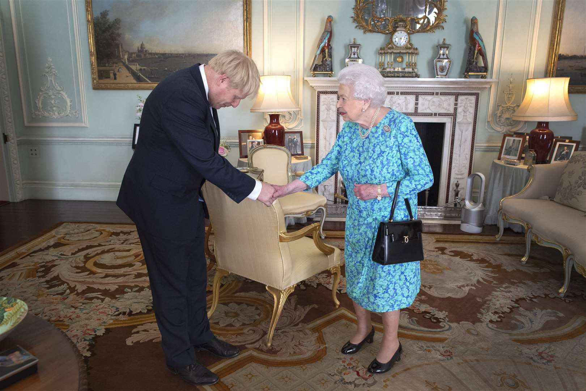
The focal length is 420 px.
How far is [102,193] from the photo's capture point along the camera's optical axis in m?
5.80

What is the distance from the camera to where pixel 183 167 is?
73.8 inches

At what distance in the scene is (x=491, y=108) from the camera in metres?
5.10

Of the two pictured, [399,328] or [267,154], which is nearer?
[399,328]

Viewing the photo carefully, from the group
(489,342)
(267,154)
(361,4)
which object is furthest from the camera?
(361,4)

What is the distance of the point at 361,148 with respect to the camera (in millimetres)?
2033

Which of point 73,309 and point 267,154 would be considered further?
point 267,154

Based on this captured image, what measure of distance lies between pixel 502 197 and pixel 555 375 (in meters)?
2.65

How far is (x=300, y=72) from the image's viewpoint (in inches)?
204

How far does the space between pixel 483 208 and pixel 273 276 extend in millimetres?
3073

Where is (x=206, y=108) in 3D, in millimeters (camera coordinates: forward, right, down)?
(1846, -381, -383)

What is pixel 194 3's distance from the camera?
5.17 m

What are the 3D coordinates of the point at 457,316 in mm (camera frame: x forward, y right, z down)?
(2766, 1081, 796)

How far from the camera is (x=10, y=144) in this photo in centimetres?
556

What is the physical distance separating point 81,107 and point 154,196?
447 cm

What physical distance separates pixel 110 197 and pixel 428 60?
4520mm

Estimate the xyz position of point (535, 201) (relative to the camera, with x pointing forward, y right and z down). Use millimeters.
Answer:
(3820, 2202, 51)

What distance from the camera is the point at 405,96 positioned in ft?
16.2

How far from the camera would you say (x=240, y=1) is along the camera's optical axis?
5105mm

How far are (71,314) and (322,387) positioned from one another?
68.9 inches

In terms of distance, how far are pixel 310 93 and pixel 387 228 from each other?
361cm

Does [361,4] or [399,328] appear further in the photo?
[361,4]

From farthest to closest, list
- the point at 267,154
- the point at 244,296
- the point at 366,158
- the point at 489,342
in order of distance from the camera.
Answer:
the point at 267,154 → the point at 244,296 → the point at 489,342 → the point at 366,158
